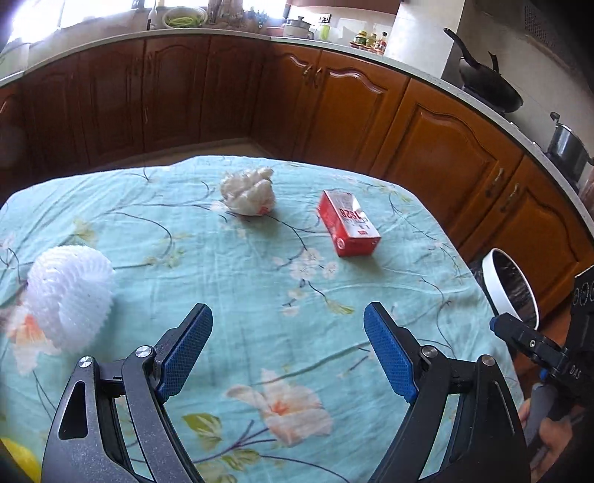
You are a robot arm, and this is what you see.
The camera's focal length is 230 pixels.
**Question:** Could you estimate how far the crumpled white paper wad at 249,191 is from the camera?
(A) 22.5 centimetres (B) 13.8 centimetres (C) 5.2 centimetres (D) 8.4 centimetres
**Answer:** A

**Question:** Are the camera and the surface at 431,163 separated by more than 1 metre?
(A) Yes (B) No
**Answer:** B

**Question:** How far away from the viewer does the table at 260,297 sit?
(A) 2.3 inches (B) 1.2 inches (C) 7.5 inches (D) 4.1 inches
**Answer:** C

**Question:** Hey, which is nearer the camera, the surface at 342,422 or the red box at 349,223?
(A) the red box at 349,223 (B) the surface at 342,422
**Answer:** B

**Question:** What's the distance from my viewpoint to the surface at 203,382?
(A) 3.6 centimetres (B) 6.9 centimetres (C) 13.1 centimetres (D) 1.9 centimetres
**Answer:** C

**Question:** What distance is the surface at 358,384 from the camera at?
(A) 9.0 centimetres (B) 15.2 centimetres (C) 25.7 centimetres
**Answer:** B

